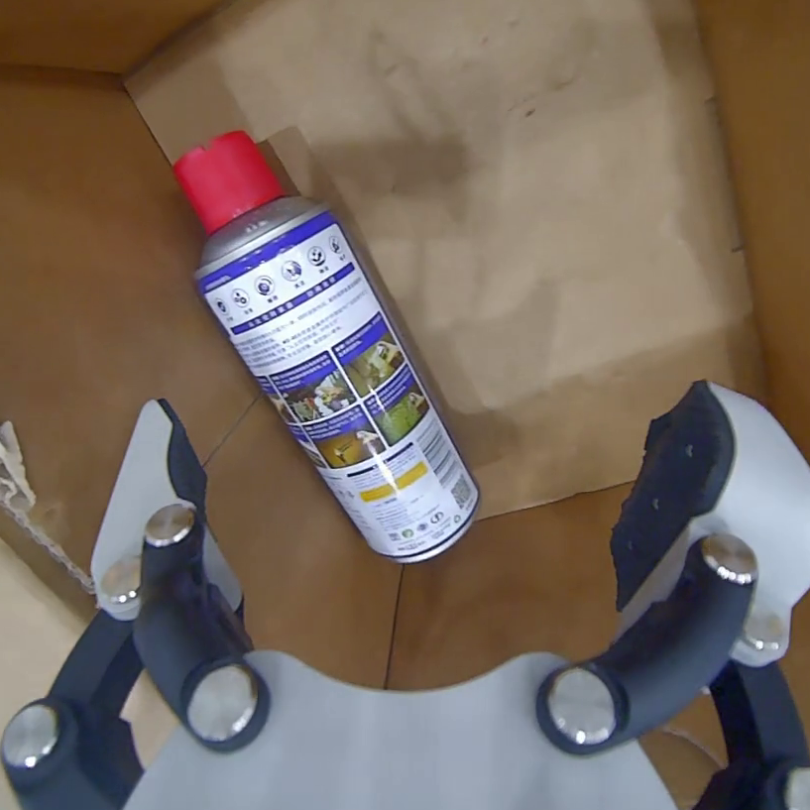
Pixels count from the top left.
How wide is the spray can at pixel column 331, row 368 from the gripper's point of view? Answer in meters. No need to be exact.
0.06 meters

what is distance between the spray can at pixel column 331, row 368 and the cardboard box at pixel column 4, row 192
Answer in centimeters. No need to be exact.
11 centimeters

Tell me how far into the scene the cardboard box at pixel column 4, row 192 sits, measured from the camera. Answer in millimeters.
131 millimeters

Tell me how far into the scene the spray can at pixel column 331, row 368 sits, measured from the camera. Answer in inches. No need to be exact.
7 inches

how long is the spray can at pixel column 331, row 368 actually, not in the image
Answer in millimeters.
195 millimeters

